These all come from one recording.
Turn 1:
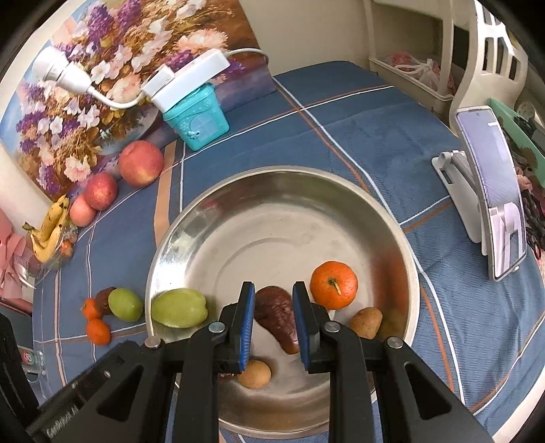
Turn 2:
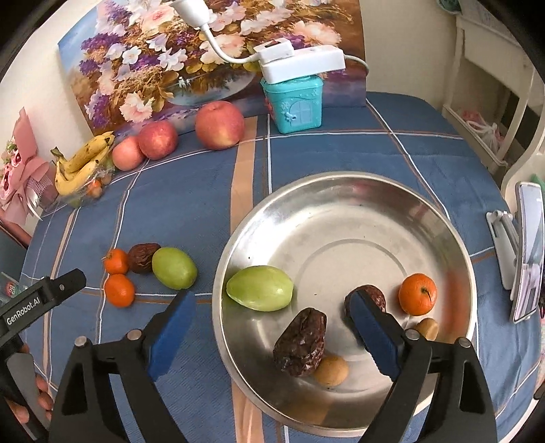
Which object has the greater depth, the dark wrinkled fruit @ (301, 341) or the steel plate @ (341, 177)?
The steel plate.
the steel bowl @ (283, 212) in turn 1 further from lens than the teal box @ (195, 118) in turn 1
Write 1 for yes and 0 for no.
0
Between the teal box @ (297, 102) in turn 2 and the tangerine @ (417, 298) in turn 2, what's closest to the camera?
The tangerine.
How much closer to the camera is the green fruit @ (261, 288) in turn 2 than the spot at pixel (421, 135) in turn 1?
0.05m.
